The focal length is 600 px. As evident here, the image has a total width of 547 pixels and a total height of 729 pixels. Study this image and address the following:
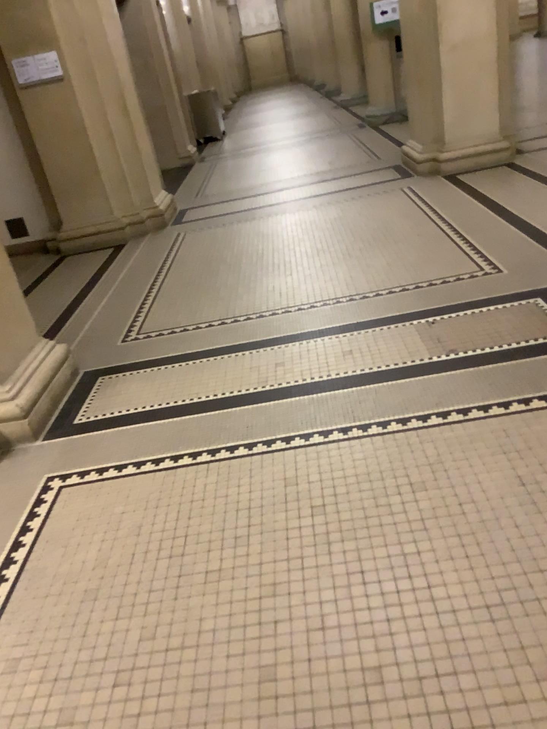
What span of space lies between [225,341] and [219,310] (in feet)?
1.71

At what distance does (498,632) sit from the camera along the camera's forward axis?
1515 mm

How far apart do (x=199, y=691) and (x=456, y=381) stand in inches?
64.4

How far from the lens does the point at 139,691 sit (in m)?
1.56

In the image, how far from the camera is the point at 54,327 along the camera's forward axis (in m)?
4.30

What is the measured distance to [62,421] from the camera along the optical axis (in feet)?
9.71

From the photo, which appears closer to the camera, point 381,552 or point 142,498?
point 381,552

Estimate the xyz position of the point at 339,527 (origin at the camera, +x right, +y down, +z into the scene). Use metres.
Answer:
(0.22, 0.56, 1.95)

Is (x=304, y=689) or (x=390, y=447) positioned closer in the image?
(x=304, y=689)

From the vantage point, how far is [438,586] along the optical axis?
167cm

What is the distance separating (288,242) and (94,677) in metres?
3.87

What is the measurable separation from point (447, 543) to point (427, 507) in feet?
0.57

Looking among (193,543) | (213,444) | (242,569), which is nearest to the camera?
(242,569)

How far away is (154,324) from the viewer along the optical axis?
391cm

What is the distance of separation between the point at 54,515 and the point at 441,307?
2.23 meters

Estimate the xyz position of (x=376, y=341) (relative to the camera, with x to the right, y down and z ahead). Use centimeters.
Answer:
(54, -8, 311)

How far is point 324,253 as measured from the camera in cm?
455

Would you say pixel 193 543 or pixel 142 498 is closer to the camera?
pixel 193 543

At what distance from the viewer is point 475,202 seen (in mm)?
4969

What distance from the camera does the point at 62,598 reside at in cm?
190

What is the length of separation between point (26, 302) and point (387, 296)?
2671 mm

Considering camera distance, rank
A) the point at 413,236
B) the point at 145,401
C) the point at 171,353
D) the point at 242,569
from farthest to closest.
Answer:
the point at 413,236
the point at 171,353
the point at 145,401
the point at 242,569

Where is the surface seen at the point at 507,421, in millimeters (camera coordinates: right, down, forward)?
(888, 245, 2266)
